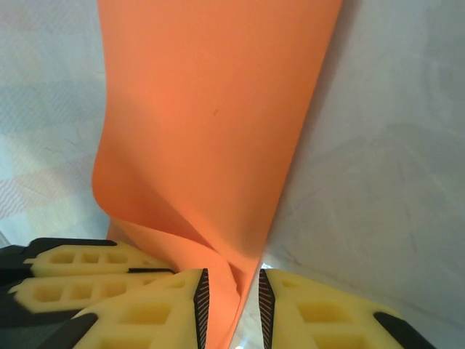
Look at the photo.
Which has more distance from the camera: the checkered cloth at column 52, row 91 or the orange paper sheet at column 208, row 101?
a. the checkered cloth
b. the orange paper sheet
a
